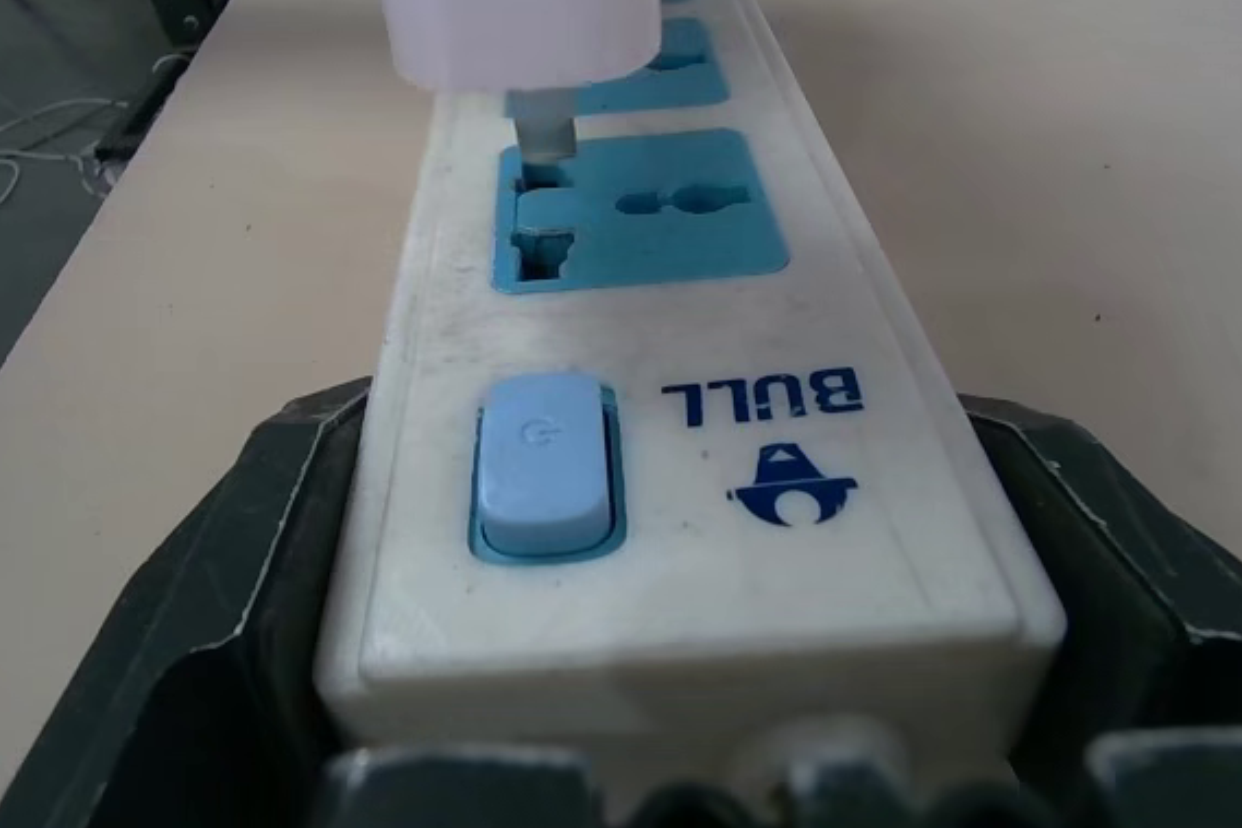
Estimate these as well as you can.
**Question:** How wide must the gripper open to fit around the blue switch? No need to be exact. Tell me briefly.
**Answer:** Looks like 11 mm.

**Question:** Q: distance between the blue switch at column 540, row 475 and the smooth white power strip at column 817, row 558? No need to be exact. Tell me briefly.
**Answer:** Best guess: 22 mm.

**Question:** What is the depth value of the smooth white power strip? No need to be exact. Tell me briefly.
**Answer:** 64 mm from the camera.

